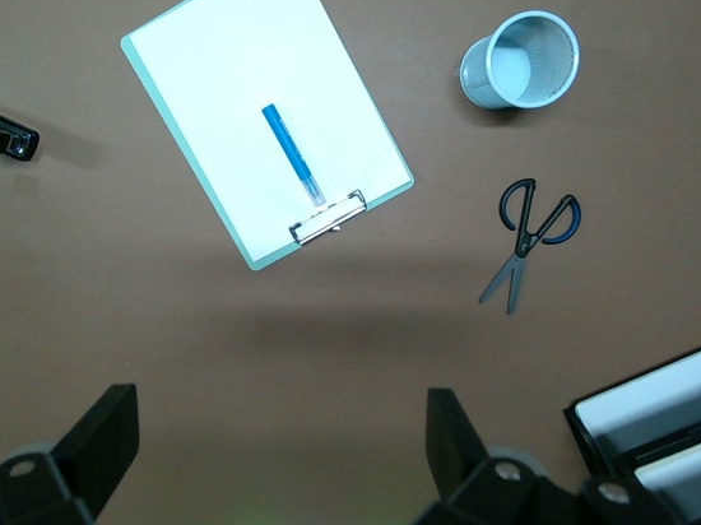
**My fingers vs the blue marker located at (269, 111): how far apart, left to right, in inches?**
1.6 to the left

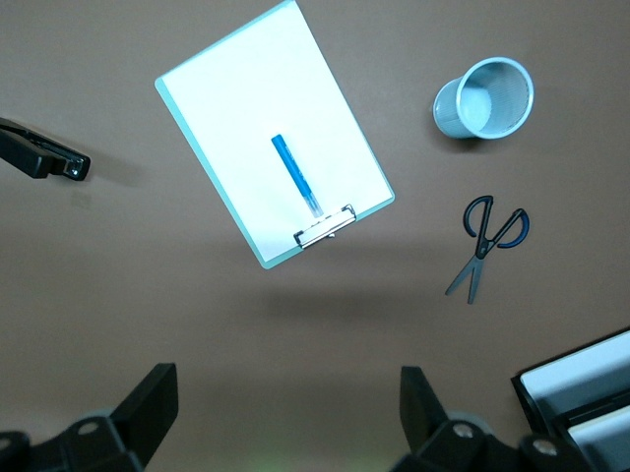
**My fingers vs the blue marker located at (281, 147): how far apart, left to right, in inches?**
1.4 to the left

